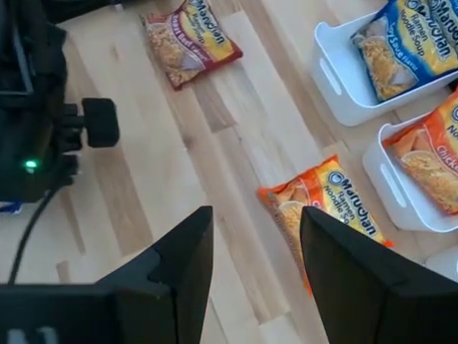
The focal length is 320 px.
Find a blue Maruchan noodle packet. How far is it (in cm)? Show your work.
Pixel: (409, 54)
Endpoints: (386, 5), (422, 85)
Apparent size = sqrt((422 - 386)**2 + (85 - 5)**2) = 88 px
Physical size ~ 12.3 cm
Distance = focal length * physical size / apparent size = 320 * 12.3 / 88 = 44.7 cm
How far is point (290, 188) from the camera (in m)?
0.426
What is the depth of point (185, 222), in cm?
9.1
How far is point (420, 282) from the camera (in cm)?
5.9
